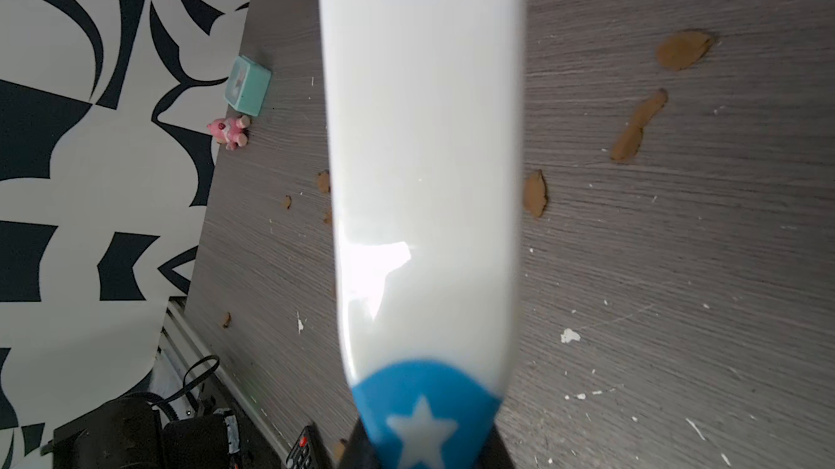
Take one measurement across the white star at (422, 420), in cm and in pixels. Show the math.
True size ≈ 1.0 cm
Edges: (419, 462), (424, 396)
Apparent size = sqrt((424 - 419)^2 + (462 - 396)^2) = 66 px
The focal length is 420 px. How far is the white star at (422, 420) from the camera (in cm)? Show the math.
Distance from the camera = focal length * true size / apparent size = 420 * 1.0 / 66 = 6.4 cm
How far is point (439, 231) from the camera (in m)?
0.066
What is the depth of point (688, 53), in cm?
21.1
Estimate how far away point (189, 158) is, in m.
0.646
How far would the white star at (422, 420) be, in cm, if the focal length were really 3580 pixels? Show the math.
Distance from the camera = focal length * true size / apparent size = 3580 * 1.0 / 66 = 54.2 cm
